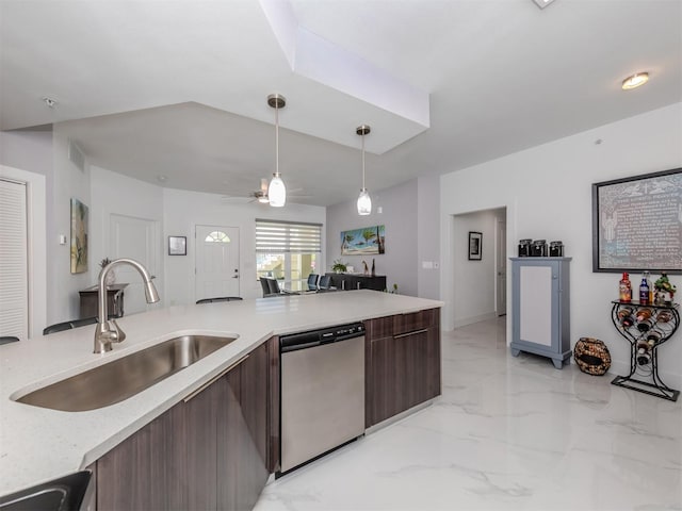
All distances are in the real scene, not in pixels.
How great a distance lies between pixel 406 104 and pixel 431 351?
1.91m

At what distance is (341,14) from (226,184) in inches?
157

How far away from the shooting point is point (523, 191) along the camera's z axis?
359 cm

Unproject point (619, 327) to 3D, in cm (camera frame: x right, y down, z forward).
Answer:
(277, 72, 283)

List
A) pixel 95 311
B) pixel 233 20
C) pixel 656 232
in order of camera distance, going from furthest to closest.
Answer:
pixel 95 311 → pixel 656 232 → pixel 233 20

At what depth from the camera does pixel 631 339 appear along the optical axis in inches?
109

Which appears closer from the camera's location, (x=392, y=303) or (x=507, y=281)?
(x=392, y=303)

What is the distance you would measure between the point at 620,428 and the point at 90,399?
3110 mm

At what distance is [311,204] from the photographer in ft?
22.8

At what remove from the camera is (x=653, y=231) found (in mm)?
2633

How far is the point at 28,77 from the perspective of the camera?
162 centimetres

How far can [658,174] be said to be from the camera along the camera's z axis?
2.59 meters

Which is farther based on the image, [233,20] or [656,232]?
[656,232]

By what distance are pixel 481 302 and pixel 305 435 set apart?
456cm

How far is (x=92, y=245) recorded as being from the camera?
3904 mm

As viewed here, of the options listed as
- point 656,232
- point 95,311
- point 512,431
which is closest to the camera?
point 512,431

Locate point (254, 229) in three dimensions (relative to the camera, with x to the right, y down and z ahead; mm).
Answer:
(-1888, -568, 6184)

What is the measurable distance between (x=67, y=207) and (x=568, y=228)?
5.47 m

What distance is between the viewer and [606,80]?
217 centimetres

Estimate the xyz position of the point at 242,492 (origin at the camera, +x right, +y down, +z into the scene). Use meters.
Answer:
(-0.43, 1.04, 1.25)

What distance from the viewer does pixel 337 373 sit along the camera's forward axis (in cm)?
172

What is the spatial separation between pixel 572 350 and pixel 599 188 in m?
1.75

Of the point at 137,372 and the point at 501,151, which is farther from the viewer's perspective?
the point at 501,151
